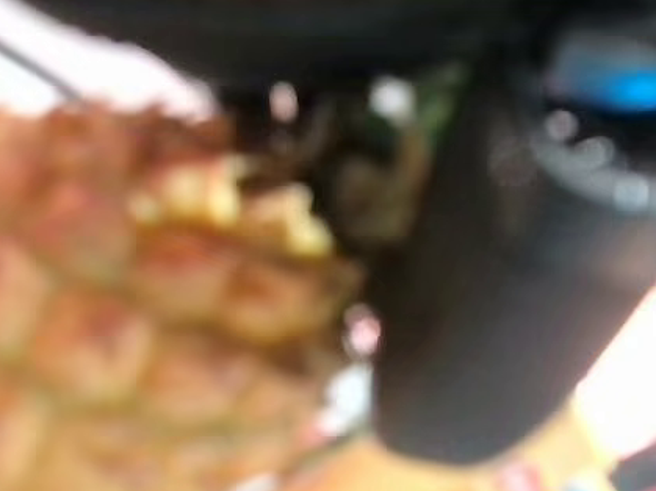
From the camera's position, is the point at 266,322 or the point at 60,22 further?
the point at 266,322

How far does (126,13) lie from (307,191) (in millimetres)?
51

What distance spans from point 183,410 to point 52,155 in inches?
2.16

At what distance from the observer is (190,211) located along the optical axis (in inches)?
3.76

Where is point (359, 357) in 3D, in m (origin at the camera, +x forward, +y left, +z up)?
(0.094, -0.006, -0.022)

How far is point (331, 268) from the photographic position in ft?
0.31

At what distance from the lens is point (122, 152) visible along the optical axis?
3.84 inches

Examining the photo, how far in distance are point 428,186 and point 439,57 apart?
1.7cm

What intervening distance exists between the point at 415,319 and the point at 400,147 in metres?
0.04

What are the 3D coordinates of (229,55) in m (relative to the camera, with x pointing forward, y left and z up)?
(0.062, 0.013, 0.025)

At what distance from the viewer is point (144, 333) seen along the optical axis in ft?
0.28

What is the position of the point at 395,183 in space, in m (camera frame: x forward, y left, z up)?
(0.097, -0.014, 0.013)

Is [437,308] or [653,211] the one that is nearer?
[653,211]

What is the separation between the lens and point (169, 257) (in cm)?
8.9

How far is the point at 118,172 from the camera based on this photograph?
0.10 metres

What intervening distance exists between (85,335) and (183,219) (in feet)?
0.09

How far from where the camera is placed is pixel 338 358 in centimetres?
9.5

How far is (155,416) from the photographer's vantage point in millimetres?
87

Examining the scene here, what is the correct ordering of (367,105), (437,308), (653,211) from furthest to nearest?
(367,105), (437,308), (653,211)

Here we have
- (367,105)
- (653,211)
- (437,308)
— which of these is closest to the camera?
(653,211)

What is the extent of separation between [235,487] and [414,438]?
4.7cm

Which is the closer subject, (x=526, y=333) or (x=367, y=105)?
(x=526, y=333)

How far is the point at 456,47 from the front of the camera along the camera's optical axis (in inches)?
2.29
